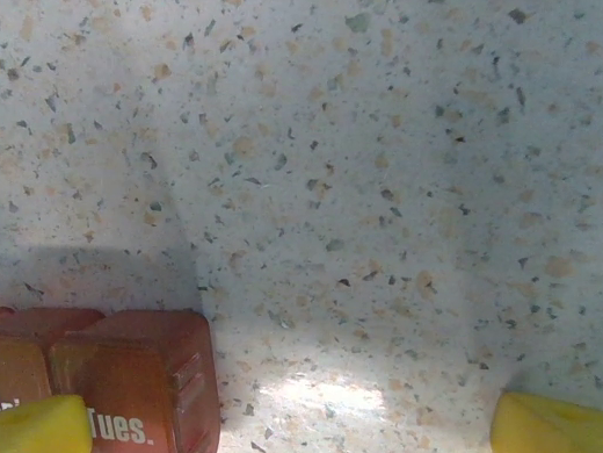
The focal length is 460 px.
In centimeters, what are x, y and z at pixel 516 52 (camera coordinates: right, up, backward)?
(3.8, 3.0, -8.2)

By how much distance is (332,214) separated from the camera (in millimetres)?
94

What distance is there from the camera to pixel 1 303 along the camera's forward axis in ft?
0.397

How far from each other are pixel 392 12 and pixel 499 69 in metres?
0.022

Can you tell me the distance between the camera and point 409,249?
0.301 ft

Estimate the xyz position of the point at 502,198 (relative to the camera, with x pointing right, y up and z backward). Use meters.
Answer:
(0.037, 0.005, -0.086)

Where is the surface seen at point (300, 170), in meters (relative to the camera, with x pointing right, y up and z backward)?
(0.000, 0.012, -0.095)

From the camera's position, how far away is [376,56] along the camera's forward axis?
0.088 meters

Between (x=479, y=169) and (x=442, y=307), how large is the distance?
1.10 inches

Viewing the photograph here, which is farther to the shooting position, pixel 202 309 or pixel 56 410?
pixel 202 309

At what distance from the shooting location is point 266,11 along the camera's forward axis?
91mm

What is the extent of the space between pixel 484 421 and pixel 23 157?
12.3 cm

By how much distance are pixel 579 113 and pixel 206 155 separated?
0.071m

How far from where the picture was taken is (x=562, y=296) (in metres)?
0.086

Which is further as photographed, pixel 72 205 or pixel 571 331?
pixel 72 205

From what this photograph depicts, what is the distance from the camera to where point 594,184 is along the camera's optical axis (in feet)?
0.270

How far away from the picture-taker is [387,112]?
0.291 feet

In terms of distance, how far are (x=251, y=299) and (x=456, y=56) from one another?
6.4cm

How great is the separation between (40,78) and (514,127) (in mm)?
104

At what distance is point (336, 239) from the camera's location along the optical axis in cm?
9.5
